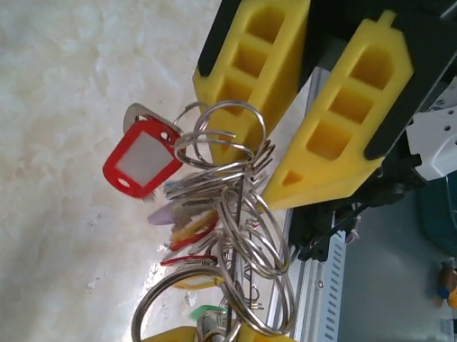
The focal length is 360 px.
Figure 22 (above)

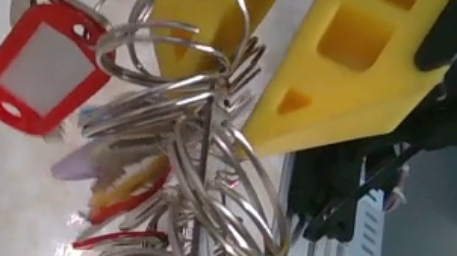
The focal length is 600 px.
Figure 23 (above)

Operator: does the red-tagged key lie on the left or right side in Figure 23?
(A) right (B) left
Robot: (B)
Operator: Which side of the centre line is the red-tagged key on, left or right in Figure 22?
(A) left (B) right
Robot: (A)
